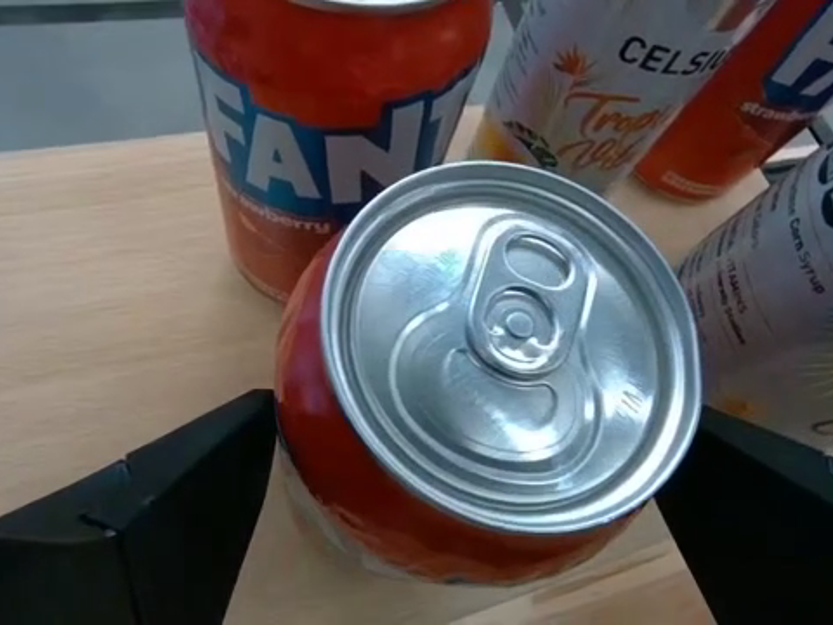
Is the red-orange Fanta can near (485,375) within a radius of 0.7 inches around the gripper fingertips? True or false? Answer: false
